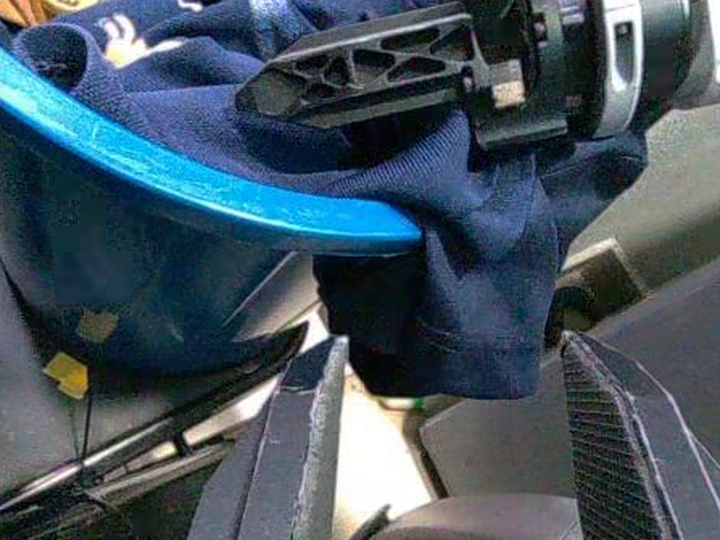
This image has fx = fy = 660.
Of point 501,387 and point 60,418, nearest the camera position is point 501,387.
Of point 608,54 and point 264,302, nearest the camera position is point 608,54.
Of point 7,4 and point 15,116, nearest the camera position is point 15,116.
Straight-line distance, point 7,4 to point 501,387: 0.25m.
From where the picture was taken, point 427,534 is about 0.44m away.
